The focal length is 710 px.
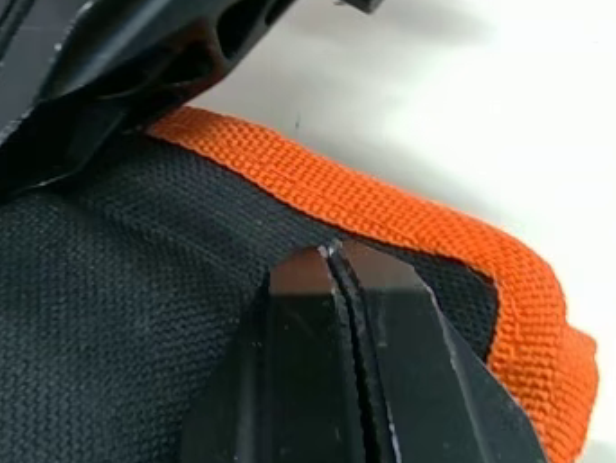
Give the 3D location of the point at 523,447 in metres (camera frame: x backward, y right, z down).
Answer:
(-0.064, 0.019, 0.019)

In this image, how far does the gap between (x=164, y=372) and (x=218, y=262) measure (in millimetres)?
19

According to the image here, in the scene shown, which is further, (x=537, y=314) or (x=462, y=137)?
(x=462, y=137)

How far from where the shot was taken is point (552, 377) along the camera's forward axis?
9.8 centimetres

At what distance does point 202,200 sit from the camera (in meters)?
0.104

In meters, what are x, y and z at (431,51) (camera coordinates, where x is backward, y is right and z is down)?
(-0.155, 0.027, -0.039)

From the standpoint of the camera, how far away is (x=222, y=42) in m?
0.103

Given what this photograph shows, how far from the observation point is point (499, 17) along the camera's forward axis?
16.8 centimetres

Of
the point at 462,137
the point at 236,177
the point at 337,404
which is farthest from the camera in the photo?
the point at 462,137

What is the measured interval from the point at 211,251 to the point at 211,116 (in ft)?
0.085

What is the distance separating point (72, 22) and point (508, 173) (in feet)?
0.286

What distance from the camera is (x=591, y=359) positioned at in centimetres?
10.3

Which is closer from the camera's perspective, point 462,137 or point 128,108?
point 128,108

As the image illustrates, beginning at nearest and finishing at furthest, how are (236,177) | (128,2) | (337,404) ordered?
(337,404)
(128,2)
(236,177)

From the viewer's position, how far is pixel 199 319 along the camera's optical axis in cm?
9.2

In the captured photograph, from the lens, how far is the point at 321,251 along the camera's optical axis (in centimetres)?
9.6

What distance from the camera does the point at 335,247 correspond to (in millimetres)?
96

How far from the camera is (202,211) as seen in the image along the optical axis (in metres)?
0.103

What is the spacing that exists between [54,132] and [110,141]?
0.013 m

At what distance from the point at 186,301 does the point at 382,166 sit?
0.054 metres

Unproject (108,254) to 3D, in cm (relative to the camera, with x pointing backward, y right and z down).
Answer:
(-9.4, -2.7, 0.3)

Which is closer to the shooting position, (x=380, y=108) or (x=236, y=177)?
(x=236, y=177)

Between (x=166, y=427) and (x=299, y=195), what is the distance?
4.3 cm
